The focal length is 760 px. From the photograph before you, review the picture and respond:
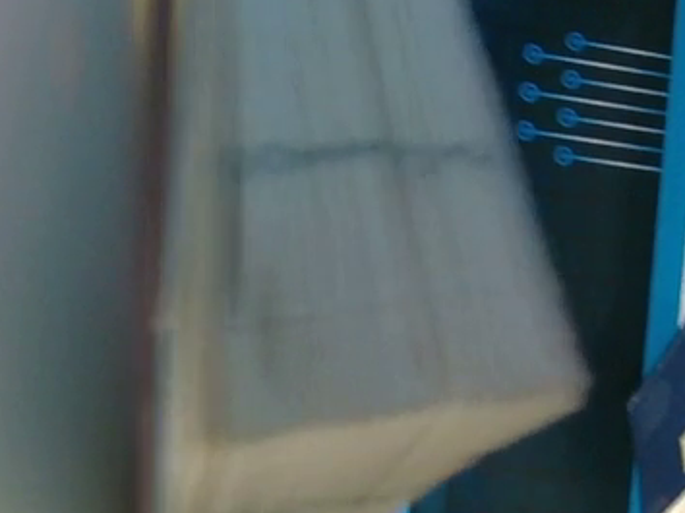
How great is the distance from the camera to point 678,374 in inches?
22.61

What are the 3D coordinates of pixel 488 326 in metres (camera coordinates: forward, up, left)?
(0.044, -0.004, -0.009)

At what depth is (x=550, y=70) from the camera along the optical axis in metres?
0.718

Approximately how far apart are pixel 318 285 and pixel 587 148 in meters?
0.713

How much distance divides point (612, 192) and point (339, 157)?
2.320 ft

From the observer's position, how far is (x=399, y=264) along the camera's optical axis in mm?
45

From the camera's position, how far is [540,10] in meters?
0.725

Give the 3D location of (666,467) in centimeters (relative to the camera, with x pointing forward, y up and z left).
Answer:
(56.2, -16.5, -25.5)

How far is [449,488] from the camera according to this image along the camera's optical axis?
26.03 inches

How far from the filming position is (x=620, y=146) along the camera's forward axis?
2.333ft

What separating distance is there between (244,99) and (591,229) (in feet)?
2.276

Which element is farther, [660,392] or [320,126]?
[660,392]

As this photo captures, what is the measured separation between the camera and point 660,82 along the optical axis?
0.722 m

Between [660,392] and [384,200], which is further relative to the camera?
[660,392]

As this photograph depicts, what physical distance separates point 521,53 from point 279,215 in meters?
0.720

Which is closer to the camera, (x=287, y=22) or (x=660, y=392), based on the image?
(x=287, y=22)

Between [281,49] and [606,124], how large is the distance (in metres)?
0.719

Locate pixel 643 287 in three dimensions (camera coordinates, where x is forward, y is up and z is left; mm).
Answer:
(694, -28, -284)

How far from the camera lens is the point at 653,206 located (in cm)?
70.5

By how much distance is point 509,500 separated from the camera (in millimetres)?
661

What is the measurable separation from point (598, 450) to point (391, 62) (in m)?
0.688
